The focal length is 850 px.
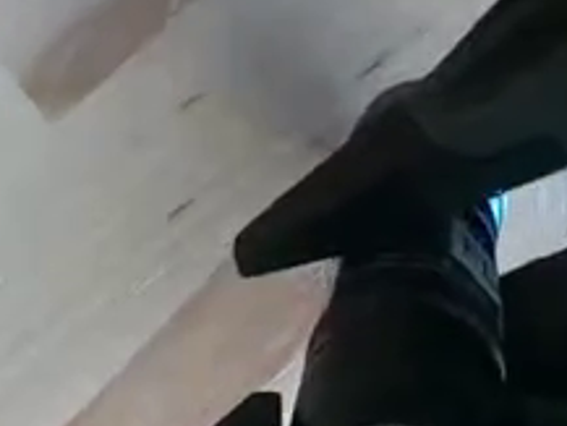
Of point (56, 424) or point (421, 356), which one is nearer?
point (421, 356)

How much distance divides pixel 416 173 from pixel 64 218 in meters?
0.070

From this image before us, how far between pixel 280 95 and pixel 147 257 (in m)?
0.044

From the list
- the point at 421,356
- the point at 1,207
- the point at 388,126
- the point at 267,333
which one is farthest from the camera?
the point at 267,333

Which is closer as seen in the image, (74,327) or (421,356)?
(421,356)

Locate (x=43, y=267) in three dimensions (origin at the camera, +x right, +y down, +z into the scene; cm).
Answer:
(-4.3, 1.0, 15.5)

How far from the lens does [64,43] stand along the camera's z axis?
0.153 m

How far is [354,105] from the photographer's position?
191mm

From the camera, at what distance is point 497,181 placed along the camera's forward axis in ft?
0.381

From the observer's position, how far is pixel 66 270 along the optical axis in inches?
6.19

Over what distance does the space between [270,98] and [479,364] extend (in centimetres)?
9.3

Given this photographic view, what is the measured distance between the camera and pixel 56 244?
0.156m

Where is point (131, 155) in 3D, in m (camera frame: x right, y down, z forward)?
(-0.028, -0.010, 0.163)

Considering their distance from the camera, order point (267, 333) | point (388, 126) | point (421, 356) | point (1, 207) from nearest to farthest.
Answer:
point (421, 356)
point (388, 126)
point (1, 207)
point (267, 333)

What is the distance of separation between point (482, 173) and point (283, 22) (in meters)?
0.076

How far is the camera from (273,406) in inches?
3.95

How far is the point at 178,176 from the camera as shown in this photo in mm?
169

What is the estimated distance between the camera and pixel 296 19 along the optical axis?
180 mm

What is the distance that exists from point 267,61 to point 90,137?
41mm

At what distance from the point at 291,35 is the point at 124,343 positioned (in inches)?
2.79

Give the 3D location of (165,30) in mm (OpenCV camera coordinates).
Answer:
(-22, -34, 164)

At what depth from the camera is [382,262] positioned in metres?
0.118

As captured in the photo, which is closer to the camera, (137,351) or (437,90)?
(437,90)
